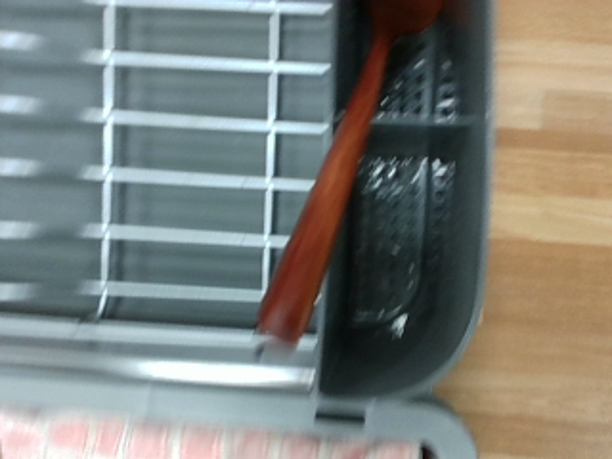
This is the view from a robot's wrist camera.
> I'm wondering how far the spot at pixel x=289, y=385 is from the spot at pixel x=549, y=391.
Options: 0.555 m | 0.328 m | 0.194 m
0.194 m
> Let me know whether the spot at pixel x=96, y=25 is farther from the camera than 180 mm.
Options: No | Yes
Yes
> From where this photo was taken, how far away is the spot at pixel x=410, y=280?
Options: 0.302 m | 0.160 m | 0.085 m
0.302 m
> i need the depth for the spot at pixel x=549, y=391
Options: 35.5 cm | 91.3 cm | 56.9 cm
35.5 cm
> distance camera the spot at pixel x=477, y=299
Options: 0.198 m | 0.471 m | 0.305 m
0.198 m
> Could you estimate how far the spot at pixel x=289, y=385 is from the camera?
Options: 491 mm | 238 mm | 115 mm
238 mm
